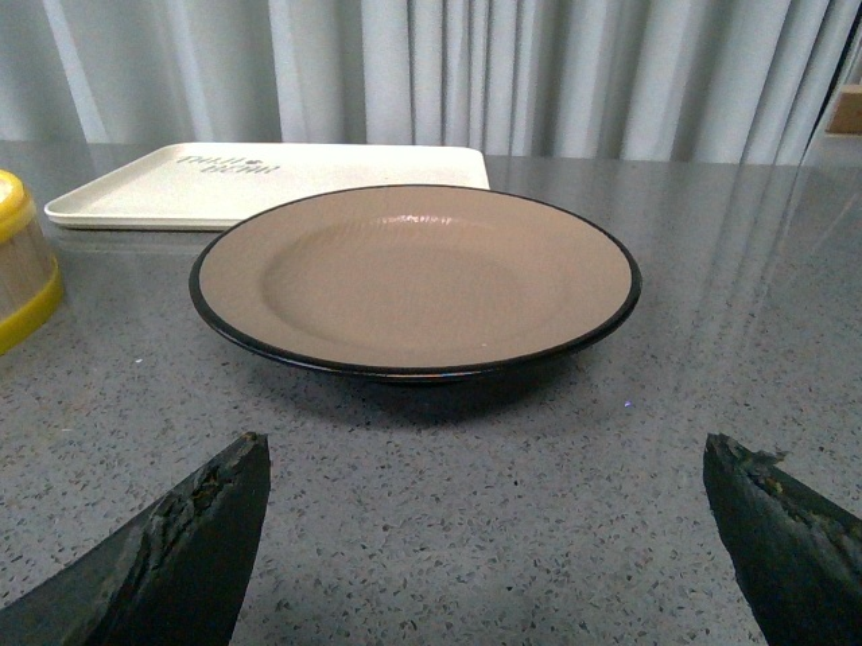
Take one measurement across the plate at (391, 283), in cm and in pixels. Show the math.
True span ≈ 21.1 cm
Edge pixels: (190, 283), (640, 283)
Span in the image = 640 - 190 = 450 px
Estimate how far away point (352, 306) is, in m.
0.30
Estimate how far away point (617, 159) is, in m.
0.70
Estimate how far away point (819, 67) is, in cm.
61.1
